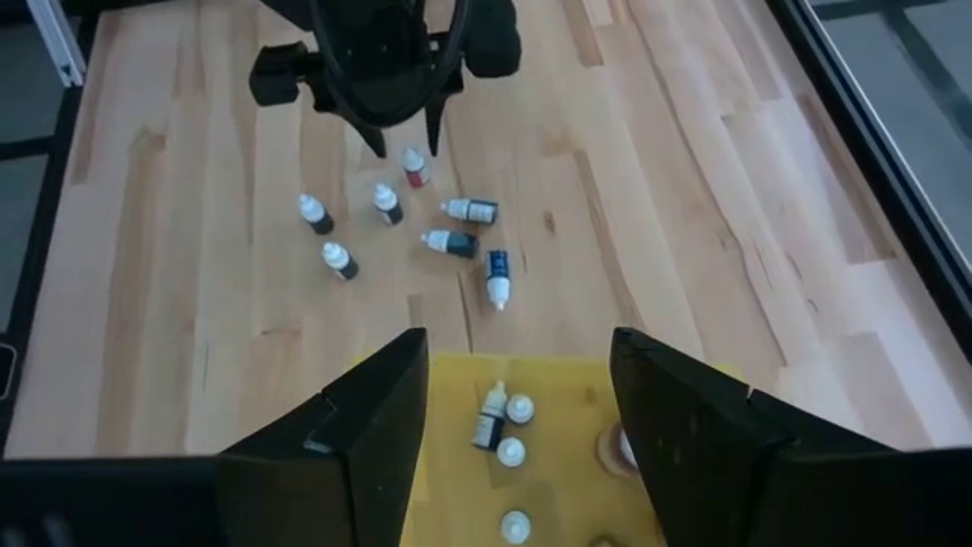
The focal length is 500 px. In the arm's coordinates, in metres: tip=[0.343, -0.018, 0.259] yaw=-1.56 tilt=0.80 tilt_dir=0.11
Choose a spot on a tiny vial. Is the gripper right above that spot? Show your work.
Tiny vial: at (315, 215)
Going straight down, the gripper lands at: (538, 456)
Gap right in the picture ≈ -0.174 m
Gap up in the picture ≈ 0.183 m
Picture right, in the arm's axes = (cos(yaw), sin(yaw)) = (cos(-1.56), sin(-1.56)) = (0.011, -1.000)
Picture up, in the arm's axes = (-sin(yaw), cos(yaw)) = (1.000, 0.011)
Move = gap right × picture right + gap up × picture up = -0.174 × (0.011, -1.000) + 0.183 × (1.000, 0.011) = (0.181, 0.176) m
Target = tip + move = (0.343, -0.018) + (0.181, 0.176) = (0.524, 0.158) m
Length of the move = √(0.181² + 0.176²) = 0.252 m
Lined up (within 0.02 m)? 0.252 ≥ 0.02, so no
